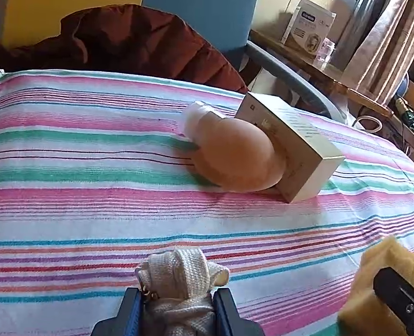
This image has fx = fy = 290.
From the camera, how far is the peach-coloured round bottle near (238, 156)?
A) 0.207 m
B) 0.106 m
C) 0.054 m
Answer:
A)
Which is the more distant of point (377, 51) and the striped tablecloth near (4, 191)?
A) the striped tablecloth near (4, 191)
B) point (377, 51)
Answer:
B)
Check the photo: how much farther is the sponge near (368, 321) than point (127, 322)?
A) 0.057 m
B) 0.120 m
C) 0.540 m
D) 0.255 m
Answer:
A)
If you measured straight from the dark red jacket near (112, 40) to the peach-coloured round bottle near (238, 156) with a ruler, what would you get?
A) 0.178 m
B) 0.741 m
C) 0.364 m
Answer:
C)
dist the cream carton box near (298, 146) to the sponge near (368, 321)?
A) 0.086 m
B) 0.229 m
C) 0.140 m
Answer:
C)
Along the viewing direction, how far away is the dark red jacket near (112, 40)?
A) 0.216 m
B) 0.444 m
C) 0.105 m
D) 0.051 m
Answer:
B)
Depth of point (136, 235) from the viewer?
A) 0.283 m
B) 0.150 m
Answer:
B)
